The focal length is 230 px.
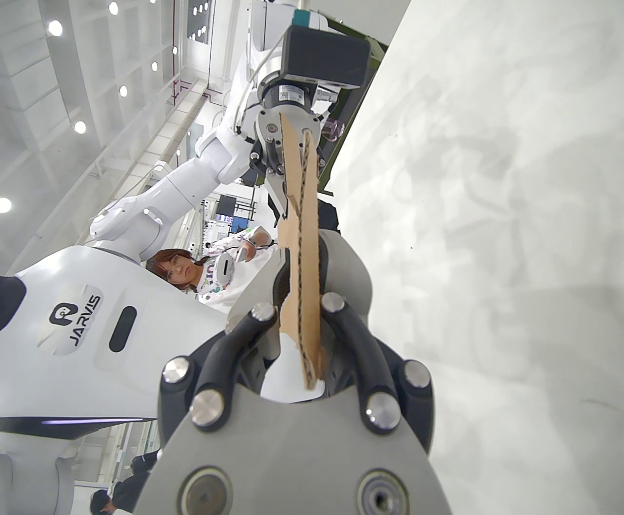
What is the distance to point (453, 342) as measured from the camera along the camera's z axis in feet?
0.840

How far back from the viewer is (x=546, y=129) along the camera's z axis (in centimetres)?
18.8

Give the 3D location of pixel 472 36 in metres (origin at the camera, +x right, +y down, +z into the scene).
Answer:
(0.223, -0.276, 0.271)

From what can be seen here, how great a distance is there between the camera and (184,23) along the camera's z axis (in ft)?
17.477

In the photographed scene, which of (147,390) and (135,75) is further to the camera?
(135,75)

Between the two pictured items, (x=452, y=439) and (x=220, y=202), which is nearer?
(x=452, y=439)

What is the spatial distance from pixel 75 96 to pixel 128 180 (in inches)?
79.19

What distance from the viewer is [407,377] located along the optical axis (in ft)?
0.217

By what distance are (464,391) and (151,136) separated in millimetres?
7723

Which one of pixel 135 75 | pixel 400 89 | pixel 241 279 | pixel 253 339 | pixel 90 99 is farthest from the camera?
pixel 135 75

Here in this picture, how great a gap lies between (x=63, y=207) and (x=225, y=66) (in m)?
5.020

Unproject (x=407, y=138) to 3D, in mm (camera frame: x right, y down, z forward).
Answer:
(178, -185, 384)

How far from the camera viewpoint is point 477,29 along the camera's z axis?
26.3 centimetres

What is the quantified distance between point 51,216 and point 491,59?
233.08 inches

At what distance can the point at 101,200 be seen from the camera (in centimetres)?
491.7

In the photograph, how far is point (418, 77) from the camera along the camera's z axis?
1.213 ft

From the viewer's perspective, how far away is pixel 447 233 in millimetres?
286

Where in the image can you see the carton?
(301, 254)
